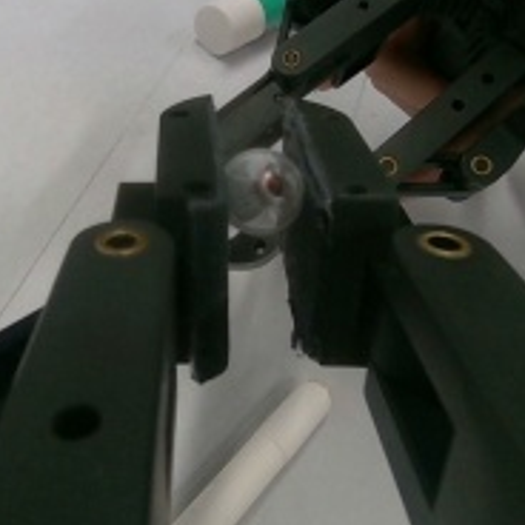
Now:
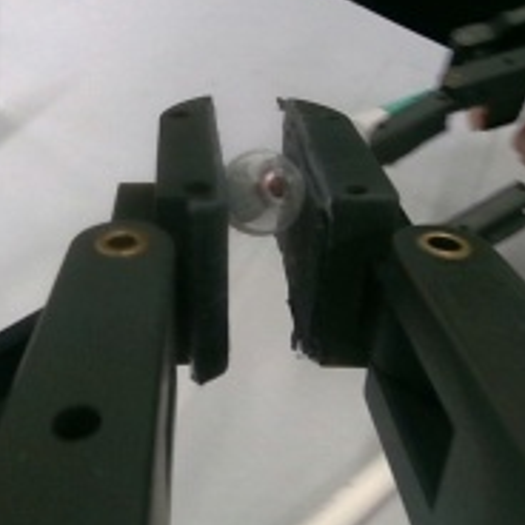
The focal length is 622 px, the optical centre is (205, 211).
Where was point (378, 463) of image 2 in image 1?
[256, 444]
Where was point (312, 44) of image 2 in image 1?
out of view
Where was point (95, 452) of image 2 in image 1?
on the gripper
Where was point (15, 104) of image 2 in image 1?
out of view
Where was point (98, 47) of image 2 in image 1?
out of view
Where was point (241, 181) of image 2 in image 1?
moved
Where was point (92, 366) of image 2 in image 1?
on the gripper
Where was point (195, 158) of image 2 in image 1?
on the gripper
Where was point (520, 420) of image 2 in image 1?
on the gripper
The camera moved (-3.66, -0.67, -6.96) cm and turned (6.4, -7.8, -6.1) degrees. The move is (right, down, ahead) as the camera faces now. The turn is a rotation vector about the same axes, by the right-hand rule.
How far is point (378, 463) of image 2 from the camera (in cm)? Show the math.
In image 1: (256, 444)
Lens distortion: small
Corrected for the turn = (256, 444) rotated by (-6.4, 7.8, 6.1) degrees = (317, 541)
Shift in y = 541 − 463 = 78 px
Pixels from centre = 541 − 211 = 330 px
Depth = (focal length × move down − pixels from centre × move ahead) ÷ shift = (622 × (-0.67) − 330 × (-6.96)) ÷ 78 = (-416.74 − (-2296.8)) ÷ 78 = 1880.06 ÷ 78 = 24.1 cm
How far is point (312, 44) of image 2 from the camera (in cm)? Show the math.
In image 1: out of view, so can't triangulate
Depth ≈ 46.6 cm
